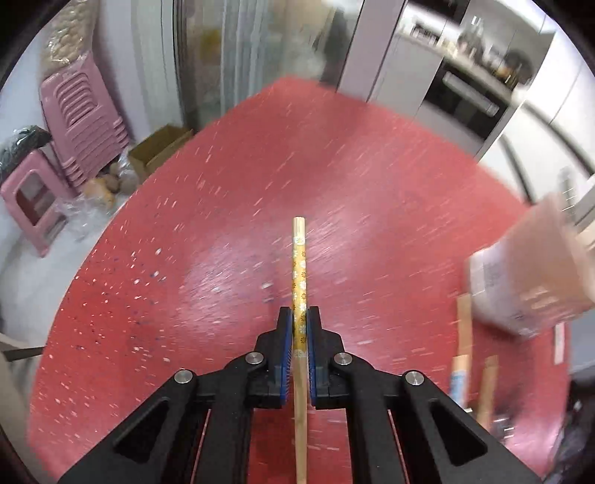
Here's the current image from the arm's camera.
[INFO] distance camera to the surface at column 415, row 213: 277 mm
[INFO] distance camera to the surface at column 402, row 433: 52 mm
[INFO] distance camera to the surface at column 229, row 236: 217 mm
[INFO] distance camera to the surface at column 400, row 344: 192 mm
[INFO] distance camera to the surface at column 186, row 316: 174 mm
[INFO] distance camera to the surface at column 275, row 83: 411 mm
